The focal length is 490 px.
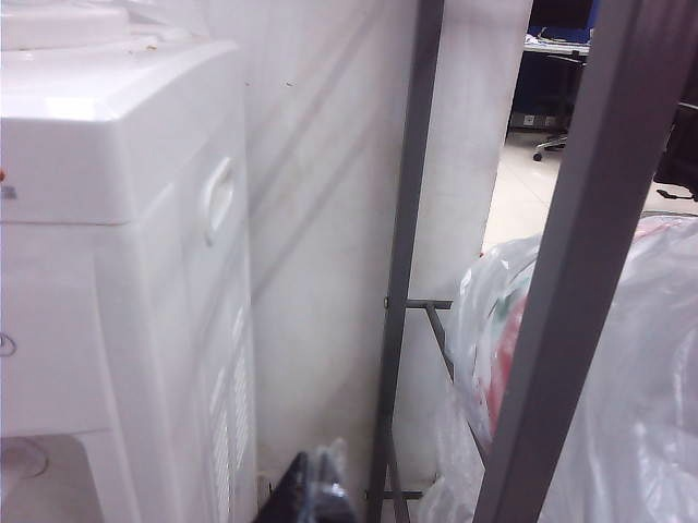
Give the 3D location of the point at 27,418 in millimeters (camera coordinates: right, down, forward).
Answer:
(-145, 70, 219)

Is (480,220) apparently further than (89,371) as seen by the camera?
Yes

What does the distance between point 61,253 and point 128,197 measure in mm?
33

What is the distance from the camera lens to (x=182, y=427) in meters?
0.271

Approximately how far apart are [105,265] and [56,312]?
3.0 centimetres

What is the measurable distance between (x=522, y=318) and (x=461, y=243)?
348 millimetres

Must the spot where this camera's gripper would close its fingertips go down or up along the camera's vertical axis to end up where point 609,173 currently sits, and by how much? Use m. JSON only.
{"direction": "up", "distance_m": 0.061}

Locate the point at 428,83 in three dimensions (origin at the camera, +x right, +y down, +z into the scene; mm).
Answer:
(62, -150, 423)

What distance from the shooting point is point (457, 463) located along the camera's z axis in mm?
403

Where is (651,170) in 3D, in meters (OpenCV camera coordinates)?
(0.083, -0.025, 0.140)

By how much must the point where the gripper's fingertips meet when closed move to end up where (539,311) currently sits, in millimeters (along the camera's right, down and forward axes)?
(71, -20, 71)

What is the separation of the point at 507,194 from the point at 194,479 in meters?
2.786

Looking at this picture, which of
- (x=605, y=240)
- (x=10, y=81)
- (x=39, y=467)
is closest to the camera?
(x=605, y=240)

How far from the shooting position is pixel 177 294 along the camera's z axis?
251mm

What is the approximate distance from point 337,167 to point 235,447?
0.933 feet

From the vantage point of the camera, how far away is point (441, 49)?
0.431 m

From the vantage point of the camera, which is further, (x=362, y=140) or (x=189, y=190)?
(x=362, y=140)

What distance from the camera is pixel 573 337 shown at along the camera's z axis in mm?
164

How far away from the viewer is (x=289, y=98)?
1.484 ft

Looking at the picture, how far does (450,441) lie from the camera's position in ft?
1.342

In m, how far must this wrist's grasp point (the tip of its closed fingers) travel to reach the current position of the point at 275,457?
0.629

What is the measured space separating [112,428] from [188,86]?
0.558ft

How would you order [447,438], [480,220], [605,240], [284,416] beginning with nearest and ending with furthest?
[605,240], [447,438], [480,220], [284,416]

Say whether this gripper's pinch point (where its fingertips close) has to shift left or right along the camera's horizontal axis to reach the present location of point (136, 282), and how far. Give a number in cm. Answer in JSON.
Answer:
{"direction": "left", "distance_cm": 7.8}

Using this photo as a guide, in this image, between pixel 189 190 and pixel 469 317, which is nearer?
pixel 189 190

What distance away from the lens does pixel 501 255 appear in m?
0.444

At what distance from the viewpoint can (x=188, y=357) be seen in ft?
0.907
